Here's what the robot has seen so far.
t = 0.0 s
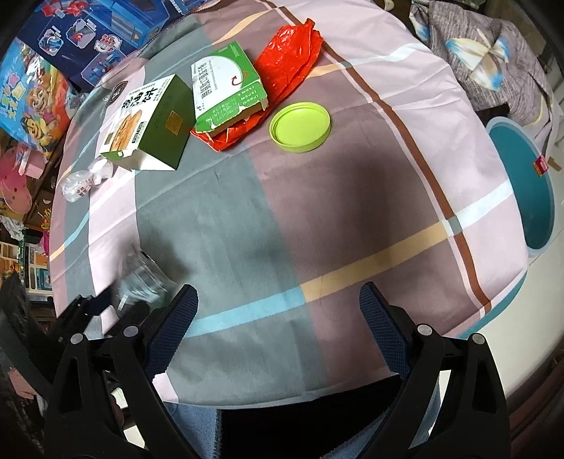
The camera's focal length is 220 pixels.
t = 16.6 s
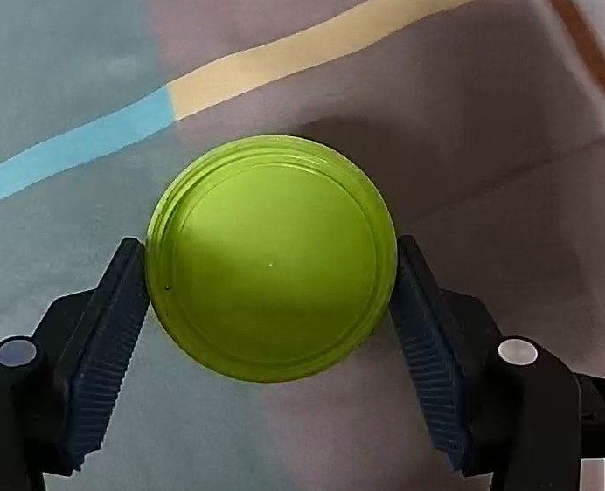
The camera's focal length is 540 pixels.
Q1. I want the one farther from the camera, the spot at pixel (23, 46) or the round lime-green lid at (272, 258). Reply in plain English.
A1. It's the spot at pixel (23, 46).

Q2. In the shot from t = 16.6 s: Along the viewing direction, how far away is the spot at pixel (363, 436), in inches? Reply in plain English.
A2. Roughly 6.0 inches from the viewpoint.

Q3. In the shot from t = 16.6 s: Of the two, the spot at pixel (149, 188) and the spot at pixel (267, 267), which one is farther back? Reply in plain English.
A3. The farther one is the spot at pixel (149, 188).

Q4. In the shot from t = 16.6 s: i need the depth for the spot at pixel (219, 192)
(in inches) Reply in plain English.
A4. Somewhere near 4.6 inches.

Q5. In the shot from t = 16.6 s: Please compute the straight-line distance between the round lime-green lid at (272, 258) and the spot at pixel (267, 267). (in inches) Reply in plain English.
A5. It comes to 0.1 inches.

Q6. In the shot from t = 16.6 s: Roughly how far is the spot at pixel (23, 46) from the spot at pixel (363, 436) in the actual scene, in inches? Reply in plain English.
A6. About 8.0 inches, straight-line.

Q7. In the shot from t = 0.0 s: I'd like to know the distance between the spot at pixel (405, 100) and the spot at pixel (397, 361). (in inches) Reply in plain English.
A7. I'd say 8.8 inches.

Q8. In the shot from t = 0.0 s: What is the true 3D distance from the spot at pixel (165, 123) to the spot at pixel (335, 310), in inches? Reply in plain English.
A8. They're about 9.2 inches apart.

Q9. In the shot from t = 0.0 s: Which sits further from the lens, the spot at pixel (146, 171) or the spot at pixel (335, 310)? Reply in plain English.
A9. The spot at pixel (146, 171).

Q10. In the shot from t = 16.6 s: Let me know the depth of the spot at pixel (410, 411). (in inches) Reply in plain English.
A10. It's roughly 6.0 inches from the lens.

